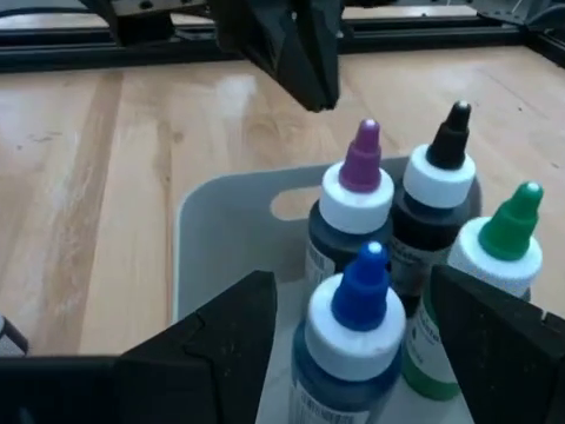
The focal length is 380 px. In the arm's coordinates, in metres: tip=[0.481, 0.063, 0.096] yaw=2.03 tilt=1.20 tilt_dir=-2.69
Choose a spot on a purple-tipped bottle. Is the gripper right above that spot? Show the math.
Purple-tipped bottle: pixel (349, 222)
Where the gripper would land: (355, 279)
Gap right in the picture ≈ 0.001 m
Gap up in the picture ≈ 0.033 m
Picture right, in the arm's axes = (cos(yaw), sin(yaw)) = (cos(2.03), sin(2.03)) = (-0.443, 0.896)
Picture up, in the arm's axes = (-sin(yaw), cos(yaw)) = (-0.896, -0.443)
Move = gap right * picture right + gap up * picture up = 0.001 * (-0.443, 0.896) + 0.033 * (-0.896, -0.443) = (-0.030, -0.014) m
Target = tip + move = (0.481, 0.063) + (-0.030, -0.014) = (0.451, 0.049) m
Distance to move = sqrt((-0.030)^2 + (-0.014)^2) = 0.033 m
Lined up (within 0.02 m)? 0.033 >= 0.02, so no
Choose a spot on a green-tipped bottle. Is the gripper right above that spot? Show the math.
Green-tipped bottle: pixel (496, 251)
Where the gripper would land: (355, 279)
Gap right in the picture ≈ 0.046 m
Gap up in the picture ≈ 0.014 m
Picture right, in the arm's axes = (cos(yaw), sin(yaw)) = (cos(2.03), sin(2.03)) = (-0.443, 0.896)
Picture up, in the arm's axes = (-sin(yaw), cos(yaw)) = (-0.896, -0.443)
Move = gap right * picture right + gap up * picture up = 0.046 * (-0.443, 0.896) + 0.014 * (-0.896, -0.443) = (-0.033, 0.035) m
Target = tip + move = (0.481, 0.063) + (-0.033, 0.035) = (0.448, 0.098) m
Distance to move = sqrt((-0.033)^2 + 0.035^2) = 0.048 m
Lined up (within 0.02 m)? 0.048 >= 0.02, so no
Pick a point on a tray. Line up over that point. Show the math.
Tray: pixel (234, 240)
Where the gripper would land: (355, 279)
Gap right in the picture ≈ -0.049 m
Gap up in the picture ≈ 0.055 m
Picture right, in the arm's axes = (cos(yaw), sin(yaw)) = (cos(2.03), sin(2.03)) = (-0.443, 0.896)
Picture up, in the arm's axes = (-sin(yaw), cos(yaw)) = (-0.896, -0.443)
Move = gap right * picture right + gap up * picture up = -0.049 * (-0.443, 0.896) + 0.055 * (-0.896, -0.443) = (-0.028, -0.068) m
Target = tip + move = (0.481, 0.063) + (-0.028, -0.068) = (0.453, -0.005) m
Distance to move = sqrt((-0.028)^2 + (-0.068)^2) = 0.074 m
Lined up already (within 0.02 m)? 0.074 >= 0.02, so no
